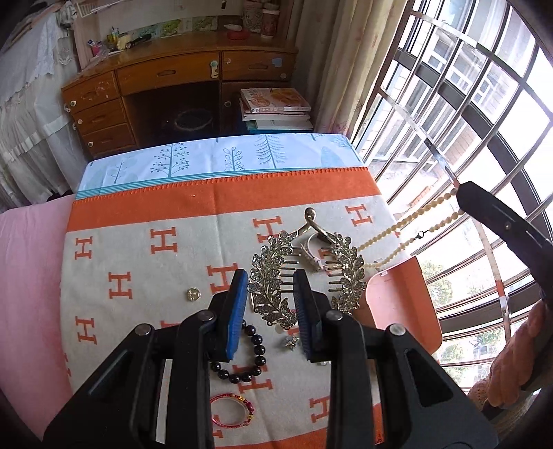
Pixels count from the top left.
Between point (x=187, y=192) and point (x=200, y=111), the lens is nearest to point (x=187, y=192).
Between point (x=292, y=55) and point (x=237, y=196), the lens is nearest to point (x=237, y=196).
Between point (x=146, y=206) and point (x=326, y=137), the lens is nearest to point (x=146, y=206).
